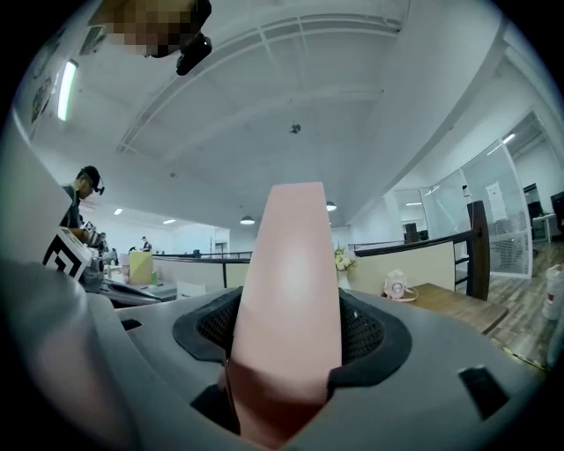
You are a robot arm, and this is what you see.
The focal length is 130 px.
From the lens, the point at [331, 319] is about 79 mm away.
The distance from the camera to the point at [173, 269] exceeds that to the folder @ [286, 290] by 1051 mm.
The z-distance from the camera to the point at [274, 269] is 103 mm.
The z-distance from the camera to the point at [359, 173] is 3808 mm.
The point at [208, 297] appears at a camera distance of 78 mm.
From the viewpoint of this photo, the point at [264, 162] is 3599 mm away.
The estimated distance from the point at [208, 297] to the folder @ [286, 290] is 57 mm.
